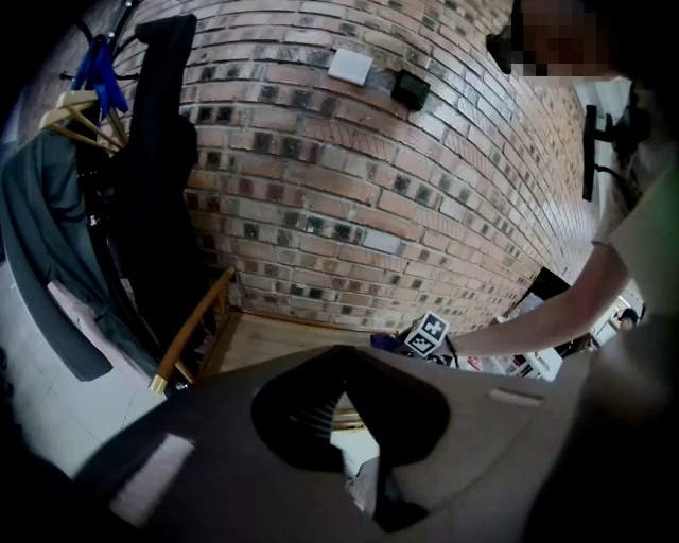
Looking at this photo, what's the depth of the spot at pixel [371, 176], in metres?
0.374 metres
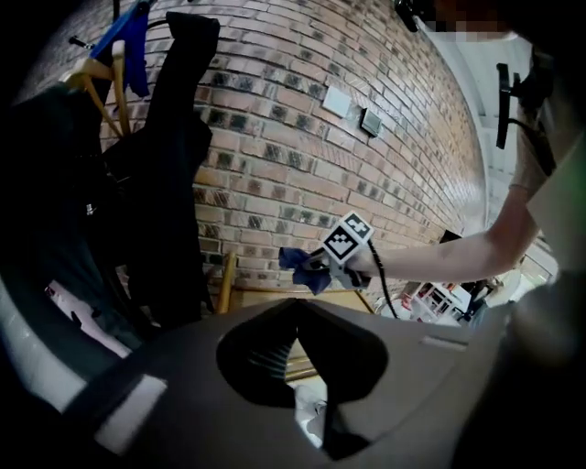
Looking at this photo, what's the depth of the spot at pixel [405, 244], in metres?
0.792 metres
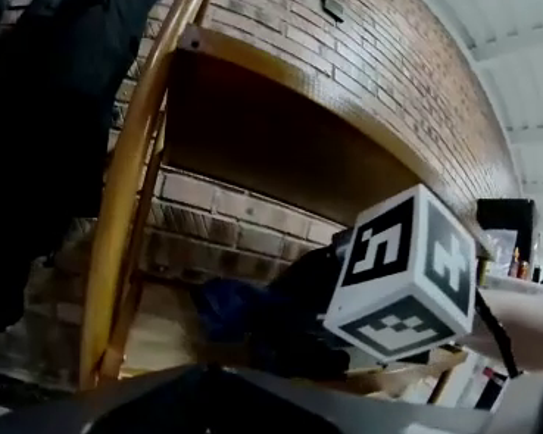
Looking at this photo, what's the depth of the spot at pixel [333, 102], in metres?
0.157 metres
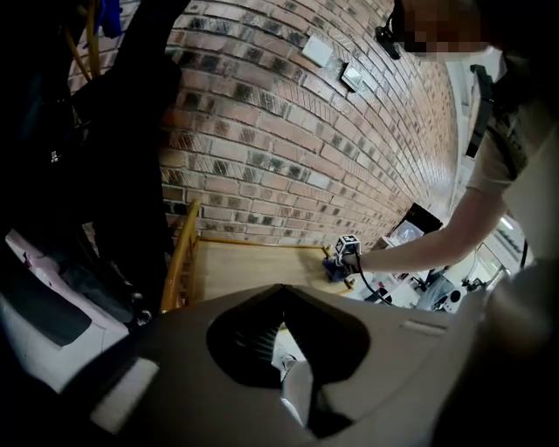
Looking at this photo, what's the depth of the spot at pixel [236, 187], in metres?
0.448 metres
